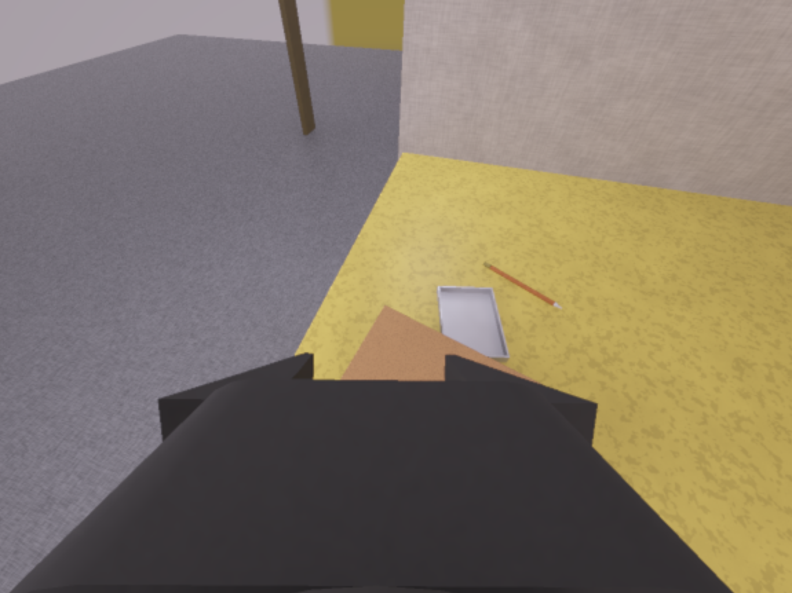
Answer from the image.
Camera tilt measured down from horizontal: 52°
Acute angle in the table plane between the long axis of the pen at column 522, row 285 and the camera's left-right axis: 43°
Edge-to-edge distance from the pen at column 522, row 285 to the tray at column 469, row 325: 4.0 centimeters
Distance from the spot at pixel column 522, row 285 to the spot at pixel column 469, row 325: 11.1 centimeters
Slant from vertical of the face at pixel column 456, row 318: 90°
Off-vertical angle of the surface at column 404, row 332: 71°
